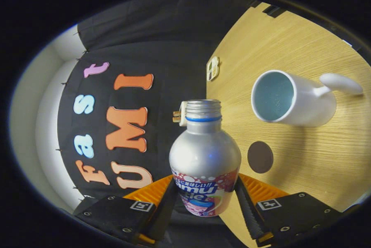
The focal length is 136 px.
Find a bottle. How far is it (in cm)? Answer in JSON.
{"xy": [204, 160], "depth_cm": 9.5}
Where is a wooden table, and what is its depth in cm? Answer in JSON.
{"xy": [305, 148], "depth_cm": 13.6}
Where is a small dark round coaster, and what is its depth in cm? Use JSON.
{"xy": [260, 157], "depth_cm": 23.2}
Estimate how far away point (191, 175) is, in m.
0.10
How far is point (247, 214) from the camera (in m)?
0.07
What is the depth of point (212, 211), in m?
0.12
